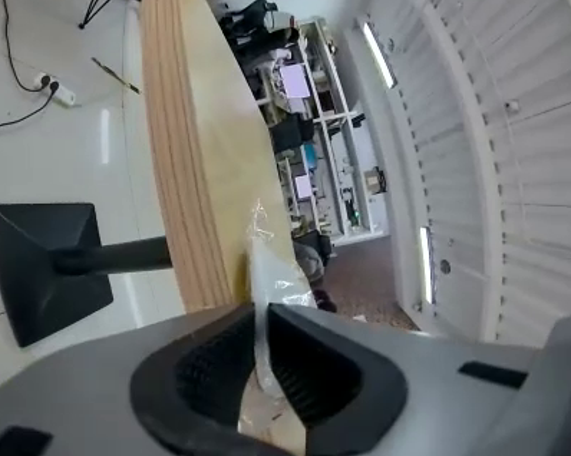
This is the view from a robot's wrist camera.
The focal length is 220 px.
Operator: Looking from the camera, how much further away is the spot at pixel (454, 261) than the spot at pixel (68, 210)?
Robot: 2.45 metres
Operator: Looking from the camera, how much further away is the spot at pixel (396, 42) than the spot at pixel (122, 134)?
Robot: 2.04 metres
Operator: Looking from the camera, how much further away is the spot at pixel (257, 10) than the spot at pixel (129, 237)?
Robot: 1.14 metres
Operator: How far is the spot at pixel (454, 261) from the spot at pixel (257, 10)?
Robot: 4.54 metres
Operator: Give me the depth of the spot at pixel (281, 39).
Robot: 1.93 metres
